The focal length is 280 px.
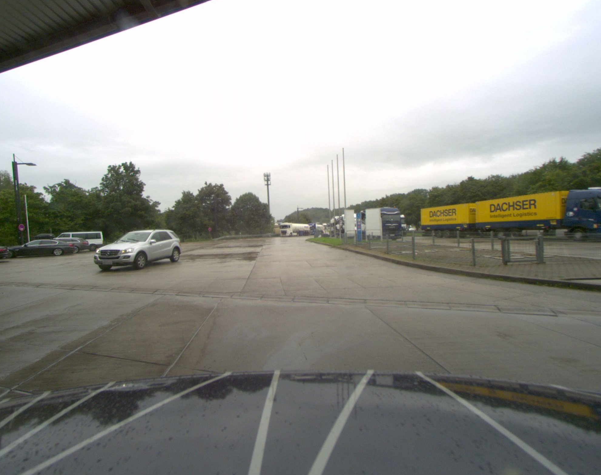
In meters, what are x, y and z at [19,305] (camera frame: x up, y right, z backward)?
(-1.72, -7.10, -6.40)

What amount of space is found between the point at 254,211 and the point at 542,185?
4917cm

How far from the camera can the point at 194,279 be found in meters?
9.20

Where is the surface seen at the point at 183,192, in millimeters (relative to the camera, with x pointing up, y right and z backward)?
(9126, -23962, -53894)

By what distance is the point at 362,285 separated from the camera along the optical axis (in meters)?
8.10

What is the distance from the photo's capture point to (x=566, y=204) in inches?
923

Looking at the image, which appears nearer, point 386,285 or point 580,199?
point 386,285

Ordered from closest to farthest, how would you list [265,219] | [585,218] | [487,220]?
[585,218]
[487,220]
[265,219]

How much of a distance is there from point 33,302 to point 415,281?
1050 centimetres

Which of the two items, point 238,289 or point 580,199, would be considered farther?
point 580,199

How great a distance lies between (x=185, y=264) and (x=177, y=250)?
3.89ft

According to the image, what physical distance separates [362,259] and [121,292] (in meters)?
10.9

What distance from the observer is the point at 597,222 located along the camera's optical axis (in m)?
21.4

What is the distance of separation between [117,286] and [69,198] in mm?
39296

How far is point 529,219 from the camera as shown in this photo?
25625mm

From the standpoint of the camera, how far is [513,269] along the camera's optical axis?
9.22 m

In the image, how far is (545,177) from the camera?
4093cm

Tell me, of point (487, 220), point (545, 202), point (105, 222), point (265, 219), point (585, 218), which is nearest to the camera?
point (585, 218)

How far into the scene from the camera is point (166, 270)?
11567 mm

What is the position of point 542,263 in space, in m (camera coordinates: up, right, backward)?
(-0.82, 7.54, -9.39)

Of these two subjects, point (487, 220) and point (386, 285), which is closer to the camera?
point (386, 285)

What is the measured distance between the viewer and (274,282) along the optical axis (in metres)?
8.66

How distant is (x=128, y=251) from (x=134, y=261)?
1.53 ft
